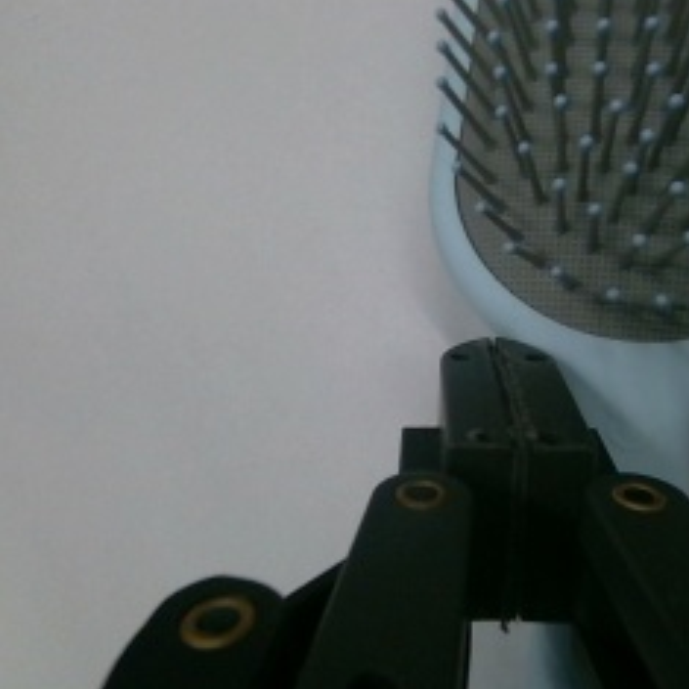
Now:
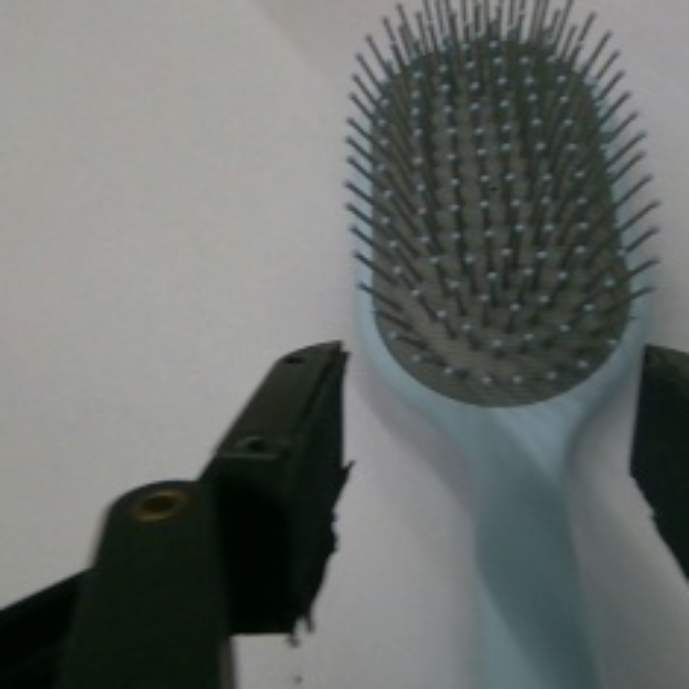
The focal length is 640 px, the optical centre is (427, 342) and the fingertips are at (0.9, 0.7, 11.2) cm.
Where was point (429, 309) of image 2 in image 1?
[537, 183]
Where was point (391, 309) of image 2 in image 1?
[481, 177]
